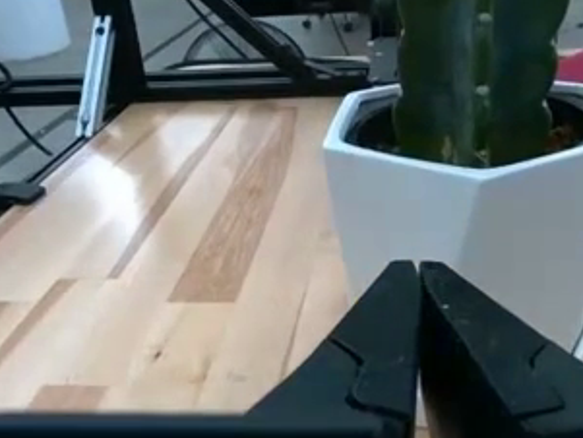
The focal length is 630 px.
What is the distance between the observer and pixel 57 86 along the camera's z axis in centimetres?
84.7

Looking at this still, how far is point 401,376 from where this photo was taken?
0.217 feet

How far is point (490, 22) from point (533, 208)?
2.91 inches

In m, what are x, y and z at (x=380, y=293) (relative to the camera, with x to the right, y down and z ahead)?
(0.013, 0.010, 0.089)

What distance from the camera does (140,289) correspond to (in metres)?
0.440

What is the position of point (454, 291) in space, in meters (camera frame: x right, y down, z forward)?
(0.023, 0.010, 0.088)

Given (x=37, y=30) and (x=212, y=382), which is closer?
(x=212, y=382)

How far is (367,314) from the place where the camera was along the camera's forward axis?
0.082 m

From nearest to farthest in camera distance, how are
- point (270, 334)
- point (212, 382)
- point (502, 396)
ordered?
point (502, 396)
point (212, 382)
point (270, 334)

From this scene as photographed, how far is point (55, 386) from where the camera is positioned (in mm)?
365

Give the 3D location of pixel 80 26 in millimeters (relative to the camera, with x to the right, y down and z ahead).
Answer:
(-1775, -1638, 5442)

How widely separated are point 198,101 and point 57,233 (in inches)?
12.47

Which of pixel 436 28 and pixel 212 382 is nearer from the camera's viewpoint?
pixel 436 28

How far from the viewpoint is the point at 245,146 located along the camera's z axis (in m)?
0.645

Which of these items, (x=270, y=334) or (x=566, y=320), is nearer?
(x=566, y=320)

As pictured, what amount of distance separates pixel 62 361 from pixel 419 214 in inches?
9.51

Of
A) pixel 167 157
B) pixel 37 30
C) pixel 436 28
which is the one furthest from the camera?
pixel 37 30

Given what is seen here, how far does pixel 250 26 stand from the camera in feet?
2.398

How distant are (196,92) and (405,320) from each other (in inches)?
29.44

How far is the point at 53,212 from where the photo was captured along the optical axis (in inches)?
21.84

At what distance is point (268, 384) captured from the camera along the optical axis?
347 millimetres

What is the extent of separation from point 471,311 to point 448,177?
0.156m

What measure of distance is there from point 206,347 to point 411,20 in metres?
0.223
